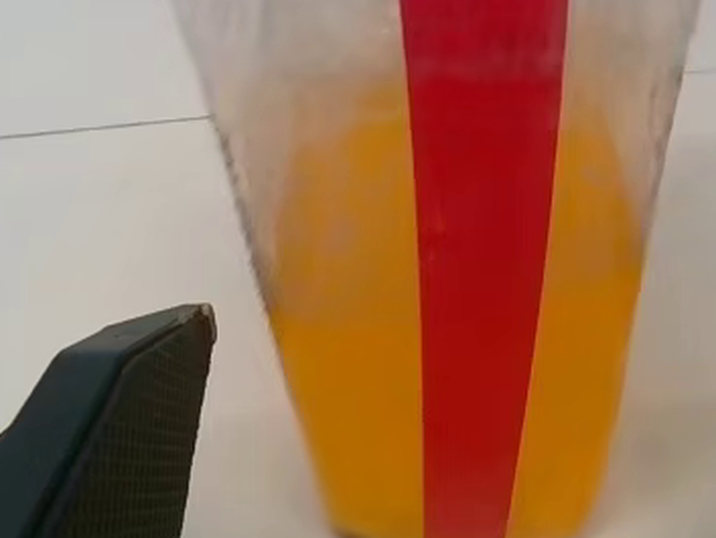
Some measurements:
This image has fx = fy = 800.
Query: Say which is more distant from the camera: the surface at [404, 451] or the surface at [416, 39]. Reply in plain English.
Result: Probably the surface at [404, 451].
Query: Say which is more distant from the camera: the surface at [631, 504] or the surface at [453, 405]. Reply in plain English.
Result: Probably the surface at [631, 504].
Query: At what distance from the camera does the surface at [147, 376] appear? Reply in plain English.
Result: 80 mm, roughly.
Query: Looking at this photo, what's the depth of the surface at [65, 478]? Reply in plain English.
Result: Roughly 65 mm.
